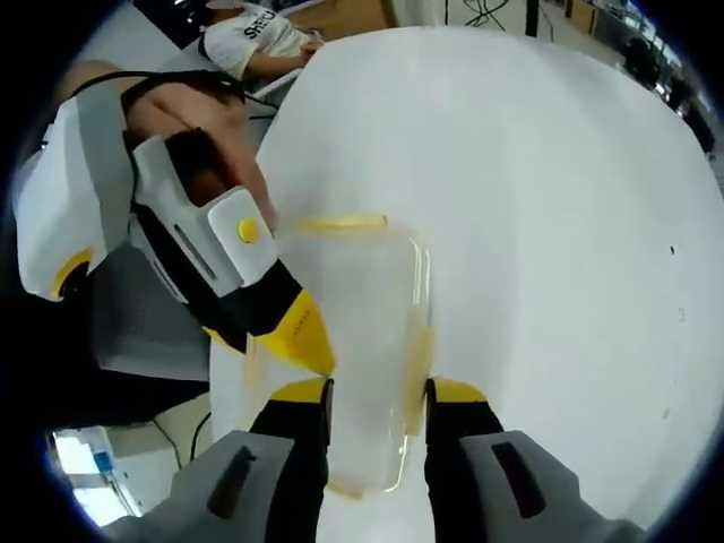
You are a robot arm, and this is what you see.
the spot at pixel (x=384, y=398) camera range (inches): 7
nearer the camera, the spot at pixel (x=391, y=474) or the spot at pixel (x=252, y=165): spot at pixel (x=252, y=165)
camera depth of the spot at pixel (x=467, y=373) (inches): 7
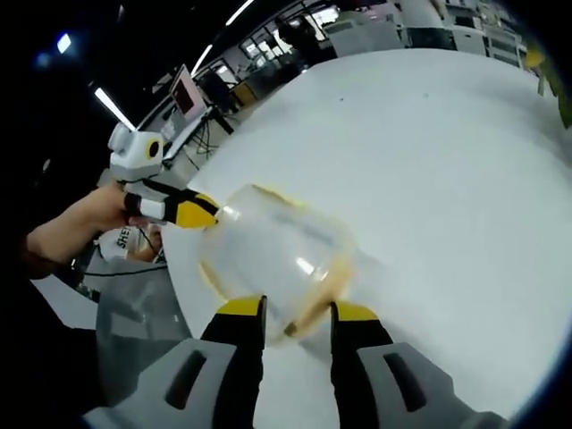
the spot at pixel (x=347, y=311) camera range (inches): 3
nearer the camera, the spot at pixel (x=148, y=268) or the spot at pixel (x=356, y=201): spot at pixel (x=356, y=201)
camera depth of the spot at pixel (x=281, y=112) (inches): 22
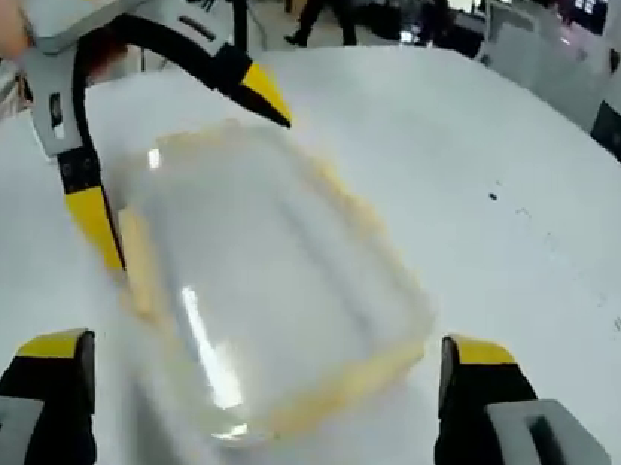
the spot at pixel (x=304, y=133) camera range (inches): 13
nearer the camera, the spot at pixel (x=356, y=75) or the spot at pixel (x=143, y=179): spot at pixel (x=143, y=179)
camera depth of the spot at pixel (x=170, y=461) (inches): 5
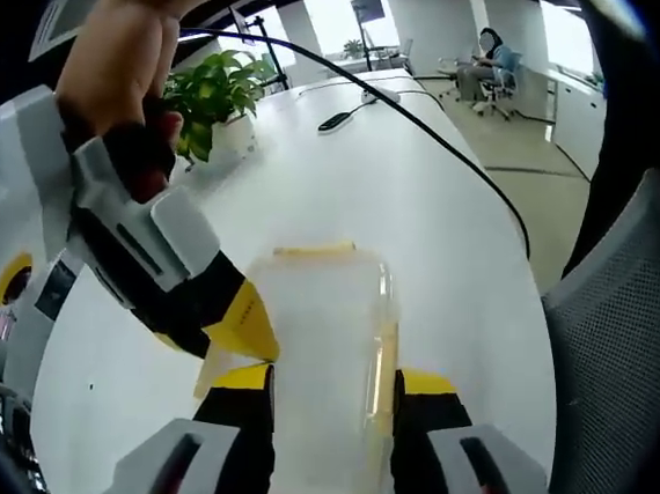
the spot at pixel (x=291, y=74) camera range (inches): 141
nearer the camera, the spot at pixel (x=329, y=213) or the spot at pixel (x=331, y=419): spot at pixel (x=331, y=419)
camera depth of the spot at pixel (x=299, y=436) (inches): 6
